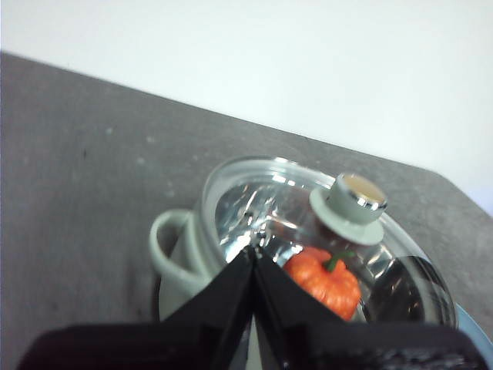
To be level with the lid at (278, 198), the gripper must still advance 25.3 cm.
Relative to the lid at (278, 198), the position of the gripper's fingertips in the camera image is lower.
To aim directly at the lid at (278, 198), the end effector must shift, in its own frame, down.
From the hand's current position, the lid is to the right.
